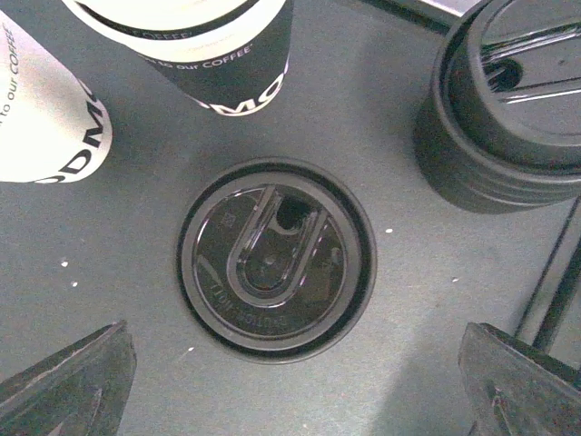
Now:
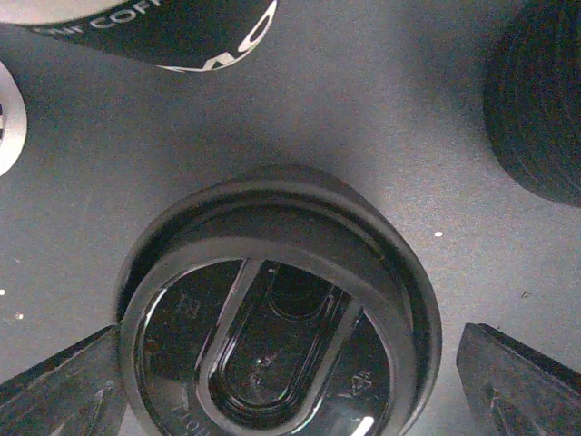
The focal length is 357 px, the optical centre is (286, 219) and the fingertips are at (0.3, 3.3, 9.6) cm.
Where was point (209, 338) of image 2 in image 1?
[239, 238]
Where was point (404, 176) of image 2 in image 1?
[362, 189]
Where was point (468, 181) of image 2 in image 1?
[407, 194]
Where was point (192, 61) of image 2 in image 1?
[232, 101]
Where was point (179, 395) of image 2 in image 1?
[216, 277]
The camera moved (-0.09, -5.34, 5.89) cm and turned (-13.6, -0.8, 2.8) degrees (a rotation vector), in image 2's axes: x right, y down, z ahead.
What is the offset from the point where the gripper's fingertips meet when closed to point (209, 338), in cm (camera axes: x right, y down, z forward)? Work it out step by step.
Match in image 1: (239, 238)
Lens distortion: small
With the camera's turn undone = (239, 238) rotated by (13.6, 0.8, -2.8) degrees = (242, 155)
Shift in y = 155 - 338 = -183 px
Pixels from centre = 155 - 219 = -64 px
Depth = (focal length · move down - pixels from centre · move ahead) / shift = (357 · (-5.34) - (-64) · 5.89) / (-183) = (-1906.38 - (-376.96)) / (-183) = -1529.42 / (-183) = 8.4 cm
Right of the camera = (x - centre x) · depth / focal length = (209 - 286) · 8.4 / 357 = -1.8 cm
Down from the camera = (y - centre y) · depth / focal length = (338 - 219) · 8.4 / 357 = 2.8 cm
Offset = (right, down, depth) - fingertips = (-1.8, 2.8, 8.4) - (0.3, 3.3, 9.6) = (-2.1, -0.5, -1.2) cm
If I closed now, would that point be between the fingertips? maybe
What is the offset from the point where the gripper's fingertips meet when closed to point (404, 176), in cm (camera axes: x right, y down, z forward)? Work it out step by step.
Match in image 1: (362, 189)
Lens distortion: small
With the camera's turn undone = (362, 189) rotated by (13.6, 0.8, -2.8) degrees = (368, 96)
Shift in y = 96 - 176 = -80 px
Pixels from centre = 96 - 219 = -123 px
Depth = (focal length · move down - pixels from centre · move ahead) / shift = (357 · (-5.34) - (-123) · 5.89) / (-80) = (-1906.38 - (-724.47)) / (-80) = -1181.91 / (-80) = 14.8 cm
Right of the camera = (x - centre x) · depth / focal length = (404 - 286) · 14.8 / 357 = 4.9 cm
Down from the camera = (y - centre y) · depth / focal length = (176 - 219) · 14.8 / 357 = -1.8 cm
Offset = (right, down, depth) - fingertips = (4.9, -1.8, 14.8) - (0.3, 3.3, 9.6) = (4.6, -5.1, 5.2) cm
If I closed now, would that point be between the fingertips? no
